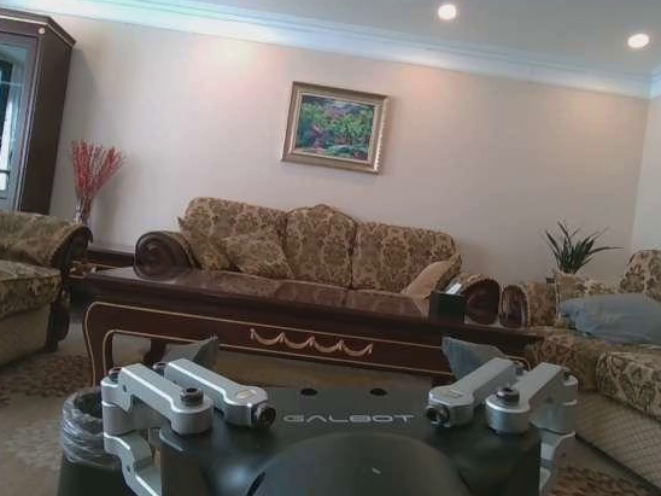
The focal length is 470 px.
the spot at (7,416) z-depth: 1.55 metres
the spot at (460,46) observed depth: 3.86 metres
viewer distance to the spot at (521,284): 2.69 metres
